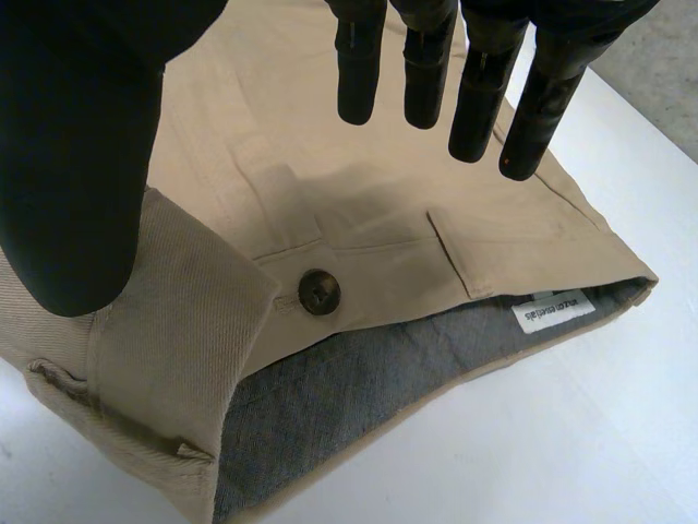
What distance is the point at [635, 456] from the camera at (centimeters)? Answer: about 21.9 centimeters
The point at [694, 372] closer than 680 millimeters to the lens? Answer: yep
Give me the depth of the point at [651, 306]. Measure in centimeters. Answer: about 30.8 centimeters
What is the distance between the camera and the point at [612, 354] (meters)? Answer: about 0.257 meters
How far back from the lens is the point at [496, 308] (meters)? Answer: about 0.233 meters
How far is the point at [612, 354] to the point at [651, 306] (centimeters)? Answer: about 8.2 centimeters
